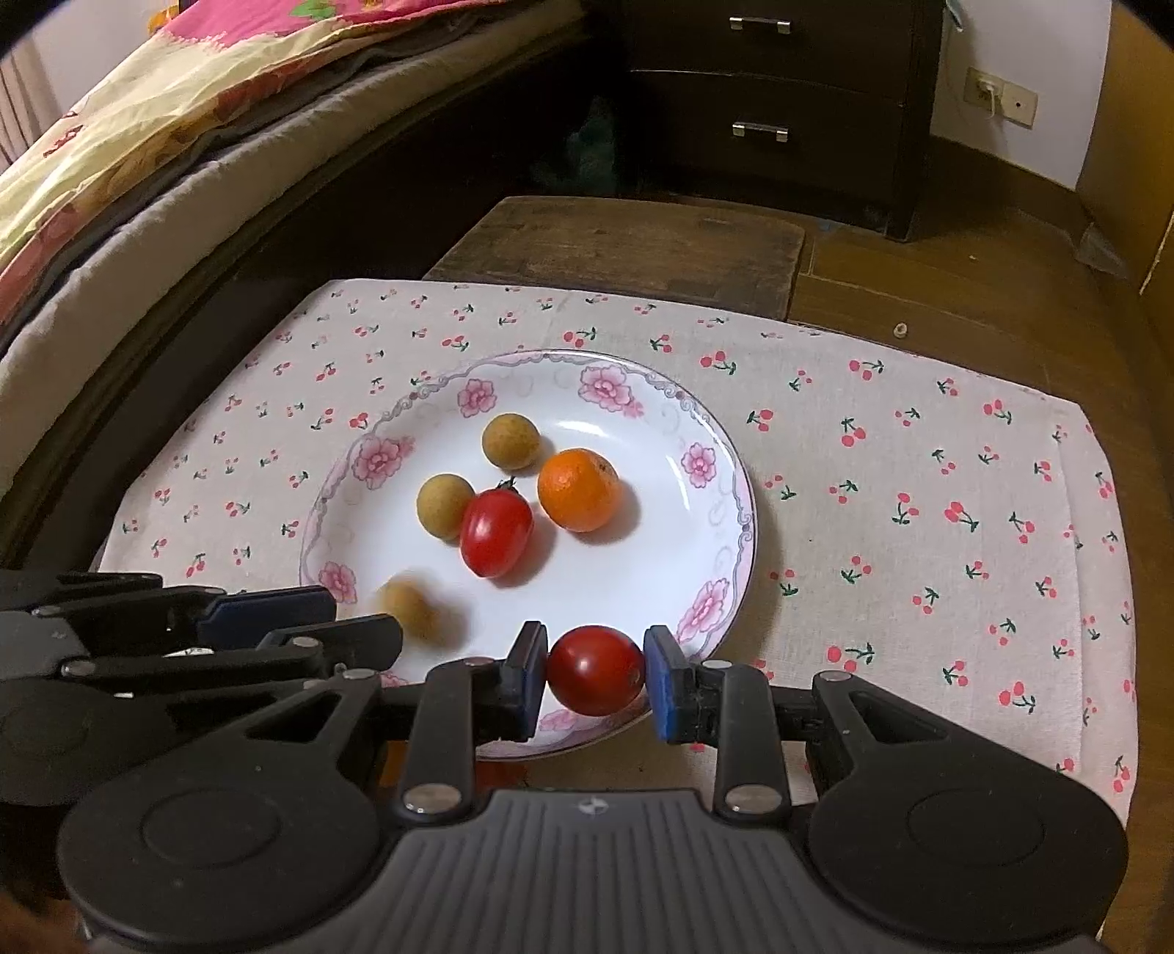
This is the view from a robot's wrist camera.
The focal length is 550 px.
[INFO] the orange citrus fruit real width: 32 millimetres
[INFO] the red cherry tomato @ (593, 667) vs the orange citrus fruit closest: The red cherry tomato
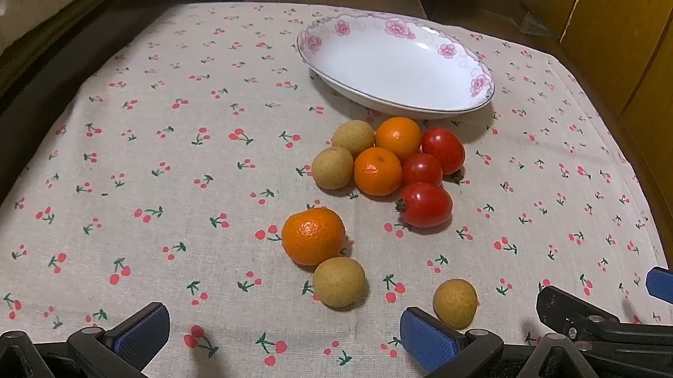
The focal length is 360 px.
[INFO] the small tan fruit @ (332, 165) real width: 26 millimetres
[INFO] the small tan fruit @ (332, 165) vs the mandarin @ (313, 237) closest: The mandarin
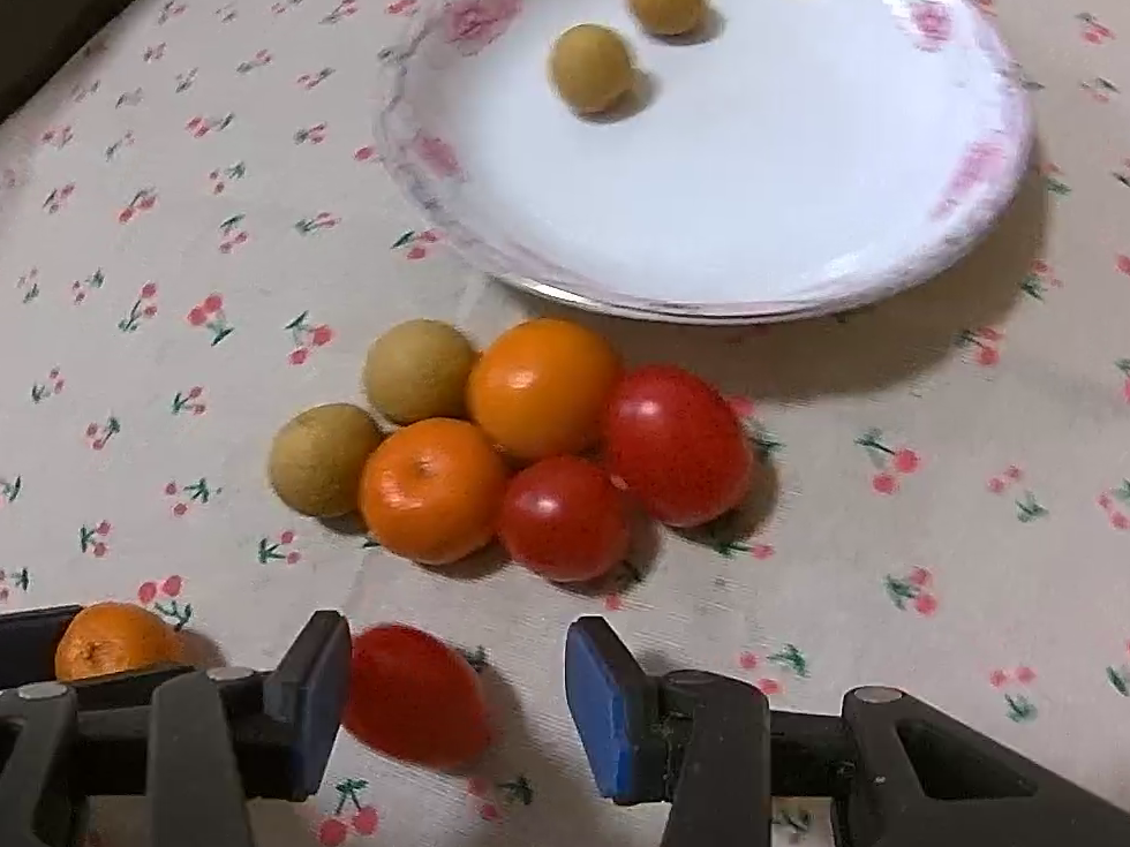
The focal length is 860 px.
[INFO] the red tomato @ (675, 443) real width: 37 millimetres
[INFO] the white floral plate vs the red tomato @ (675, 443) closest: The red tomato
